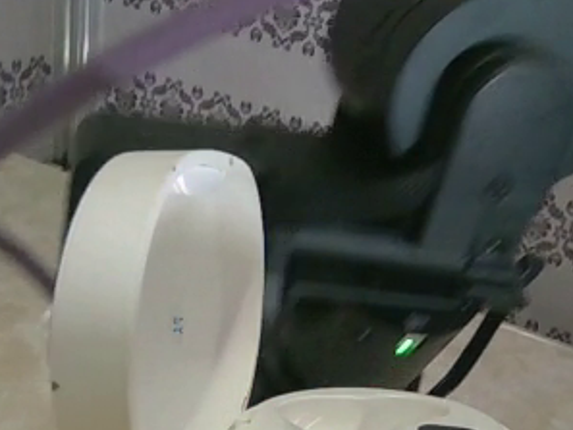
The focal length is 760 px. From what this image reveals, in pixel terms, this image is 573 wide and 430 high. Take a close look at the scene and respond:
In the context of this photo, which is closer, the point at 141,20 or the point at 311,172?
the point at 311,172

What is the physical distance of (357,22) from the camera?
8.60 inches

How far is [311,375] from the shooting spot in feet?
0.808

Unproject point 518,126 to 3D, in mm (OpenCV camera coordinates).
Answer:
(56, -22, 183)

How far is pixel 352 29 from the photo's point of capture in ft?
0.725

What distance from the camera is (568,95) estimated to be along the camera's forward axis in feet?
0.603

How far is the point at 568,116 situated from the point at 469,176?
0.029 metres

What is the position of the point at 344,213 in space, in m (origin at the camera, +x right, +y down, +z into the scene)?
(0.016, 0.000, 0.201)

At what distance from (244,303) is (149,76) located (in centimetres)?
80.2

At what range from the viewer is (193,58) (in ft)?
2.785

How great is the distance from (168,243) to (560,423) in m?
0.548

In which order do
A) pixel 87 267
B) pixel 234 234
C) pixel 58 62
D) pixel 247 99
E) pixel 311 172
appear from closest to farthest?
pixel 87 267 < pixel 234 234 < pixel 311 172 < pixel 247 99 < pixel 58 62

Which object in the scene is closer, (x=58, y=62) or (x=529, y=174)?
(x=529, y=174)

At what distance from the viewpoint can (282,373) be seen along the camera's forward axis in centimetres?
25.8

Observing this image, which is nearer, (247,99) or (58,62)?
(247,99)

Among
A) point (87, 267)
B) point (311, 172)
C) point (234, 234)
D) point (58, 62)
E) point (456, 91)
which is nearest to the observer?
point (87, 267)

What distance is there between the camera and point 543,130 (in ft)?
0.609

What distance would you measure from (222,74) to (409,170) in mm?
669

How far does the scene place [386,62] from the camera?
0.625 feet

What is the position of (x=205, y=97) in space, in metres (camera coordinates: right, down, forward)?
(-0.086, -0.126, 0.855)

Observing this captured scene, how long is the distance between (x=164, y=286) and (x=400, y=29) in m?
0.133

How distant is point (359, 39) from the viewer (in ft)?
0.698

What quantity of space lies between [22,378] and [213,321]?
464mm
